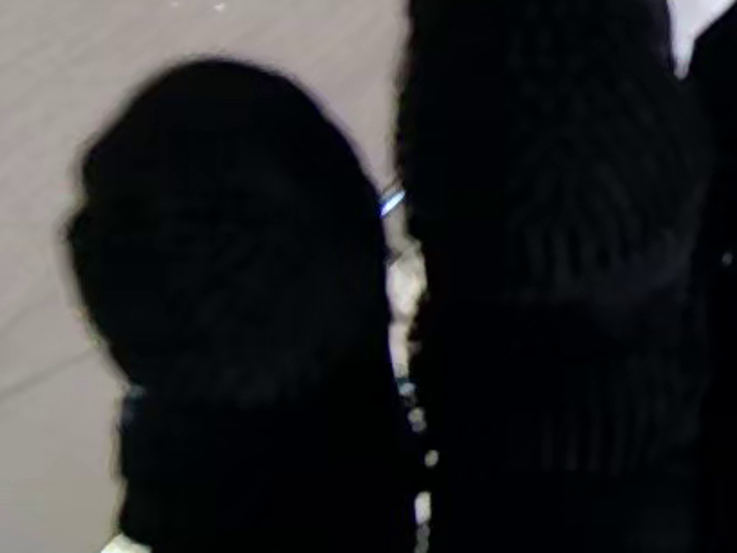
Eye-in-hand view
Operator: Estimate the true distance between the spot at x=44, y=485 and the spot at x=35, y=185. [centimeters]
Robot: approx 15.8 centimeters
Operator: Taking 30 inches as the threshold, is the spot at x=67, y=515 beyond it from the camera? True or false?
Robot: false
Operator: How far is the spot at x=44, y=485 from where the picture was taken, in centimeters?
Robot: Somewhere near 35.1 centimeters.
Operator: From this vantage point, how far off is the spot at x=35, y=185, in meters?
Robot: 0.216 meters from the camera.
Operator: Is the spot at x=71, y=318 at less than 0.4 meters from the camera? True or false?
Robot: true
